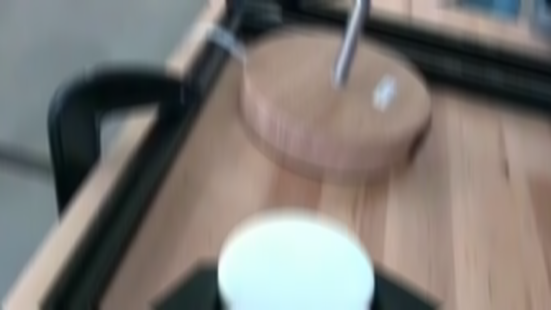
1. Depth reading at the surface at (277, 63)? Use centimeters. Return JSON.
{"result_cm": 39.6}
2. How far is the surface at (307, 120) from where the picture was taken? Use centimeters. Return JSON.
{"result_cm": 35.2}
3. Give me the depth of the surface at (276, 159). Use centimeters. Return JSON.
{"result_cm": 36.5}
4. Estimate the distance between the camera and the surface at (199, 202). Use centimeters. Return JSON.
{"result_cm": 32.2}
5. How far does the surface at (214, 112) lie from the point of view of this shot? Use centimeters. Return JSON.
{"result_cm": 39.3}
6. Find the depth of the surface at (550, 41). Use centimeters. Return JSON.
{"result_cm": 57.1}
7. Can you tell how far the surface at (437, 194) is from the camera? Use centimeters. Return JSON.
{"result_cm": 36.8}
